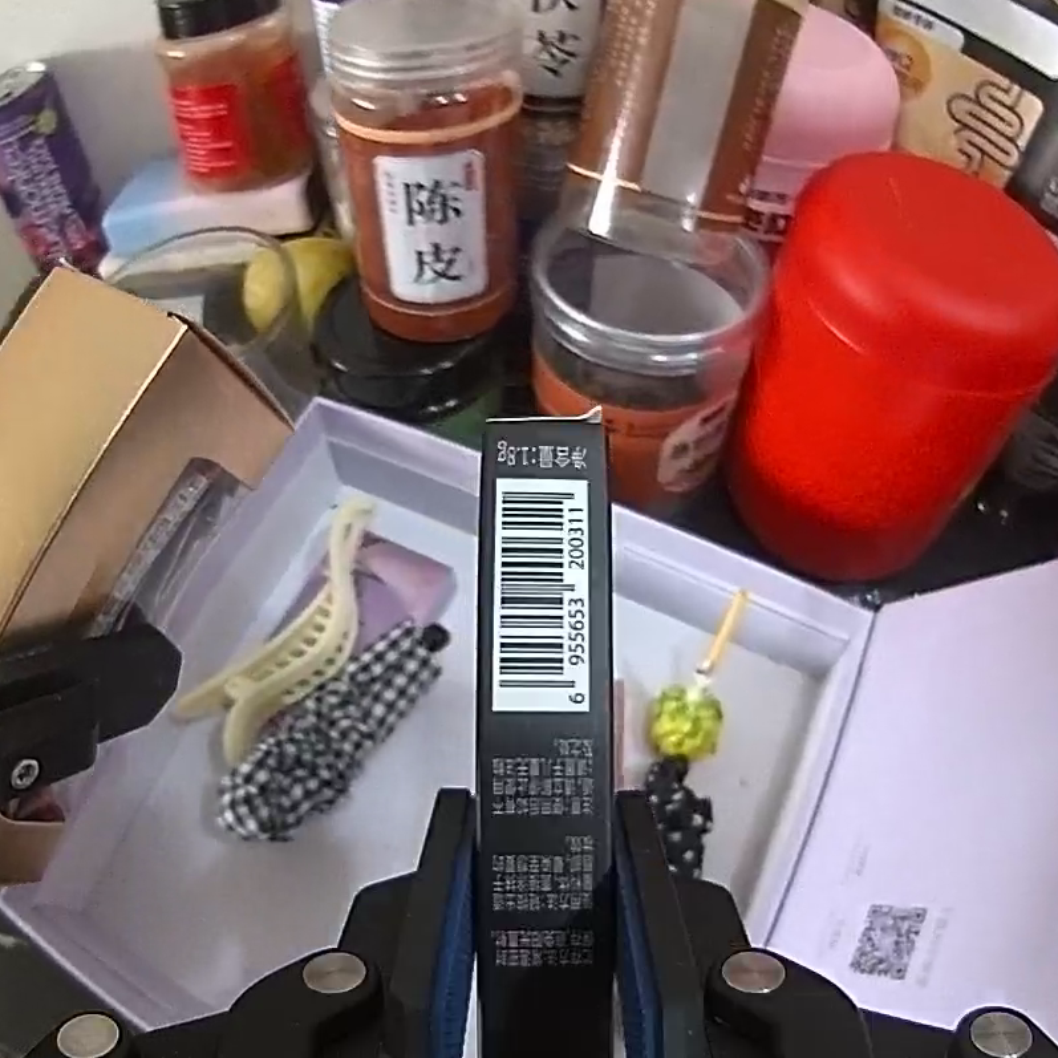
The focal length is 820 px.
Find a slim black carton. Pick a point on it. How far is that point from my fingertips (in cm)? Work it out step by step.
Where the fingertips would meet: at (551, 824), depth: about 12.9 cm
Slim black carton: at (542, 479), depth: about 11.2 cm
Ahead = object depth - fingertip depth = 11.2 - 12.9 = -1.7 cm
Right of the fingertips: about -0.1 cm
Down from the fingertips: about -5.3 cm
Distance = sqrt(ahead^2 + right^2 + down^2) = sqrt((-1.7)^2 + (-0.1)^2 + (-5.3)^2) = 5.6 cm
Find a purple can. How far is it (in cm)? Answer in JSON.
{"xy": [17, 120], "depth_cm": 30.5}
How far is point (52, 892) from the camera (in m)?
0.237
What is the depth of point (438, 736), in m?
0.295
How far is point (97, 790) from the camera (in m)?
0.250
